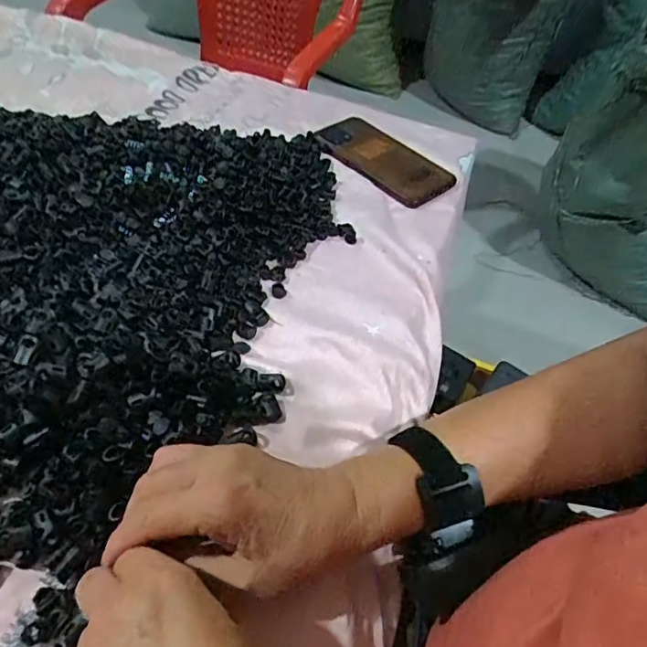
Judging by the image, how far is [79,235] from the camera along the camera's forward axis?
46.4cm

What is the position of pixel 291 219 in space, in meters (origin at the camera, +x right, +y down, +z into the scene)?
(-0.030, -0.098, 0.507)

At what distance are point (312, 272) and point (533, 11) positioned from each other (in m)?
1.381

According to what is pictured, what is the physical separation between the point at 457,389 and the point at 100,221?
1.643 ft

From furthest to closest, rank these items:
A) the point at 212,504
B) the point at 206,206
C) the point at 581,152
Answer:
1. the point at 581,152
2. the point at 206,206
3. the point at 212,504

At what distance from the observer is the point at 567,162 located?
1.086m

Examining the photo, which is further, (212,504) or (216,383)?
(216,383)

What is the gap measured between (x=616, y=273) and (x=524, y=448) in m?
1.008

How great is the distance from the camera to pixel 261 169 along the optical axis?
20.30 inches

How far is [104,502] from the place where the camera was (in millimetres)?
321

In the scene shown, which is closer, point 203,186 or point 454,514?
point 454,514

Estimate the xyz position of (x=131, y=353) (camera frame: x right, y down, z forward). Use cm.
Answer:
(-13.2, 2.0, 36.8)

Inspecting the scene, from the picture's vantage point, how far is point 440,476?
0.995 ft

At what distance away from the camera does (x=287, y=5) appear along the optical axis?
100.5 cm

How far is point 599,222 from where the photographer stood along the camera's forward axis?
1087 mm

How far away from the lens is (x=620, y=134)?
97.7 centimetres

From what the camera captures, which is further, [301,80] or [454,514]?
[301,80]

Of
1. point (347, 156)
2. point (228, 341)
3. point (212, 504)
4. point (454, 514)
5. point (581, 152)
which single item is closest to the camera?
point (212, 504)

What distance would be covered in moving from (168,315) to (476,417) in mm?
237

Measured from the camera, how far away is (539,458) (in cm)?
31.5

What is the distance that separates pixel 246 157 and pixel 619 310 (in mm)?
1027

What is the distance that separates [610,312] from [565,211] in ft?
0.889

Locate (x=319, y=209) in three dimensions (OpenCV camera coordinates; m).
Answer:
(-0.004, -0.113, 0.531)
